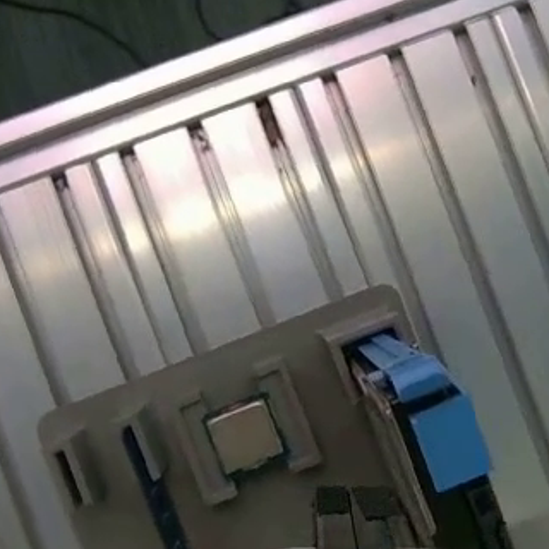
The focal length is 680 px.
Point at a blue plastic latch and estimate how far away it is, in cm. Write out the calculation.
Position in the image: (438, 409)
Opposite edges: (406, 419), (460, 389)
Apparent span = sqrt((460 - 406)^2 + (419 - 389)^2) = 62 px
Actual span: about 2.1 cm
Depth = focal length * actual span / apparent span = 680 * 2.1 / 62 = 23.0 cm
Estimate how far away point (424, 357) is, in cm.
22.7
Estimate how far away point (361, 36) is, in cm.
38.3
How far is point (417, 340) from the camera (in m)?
0.377
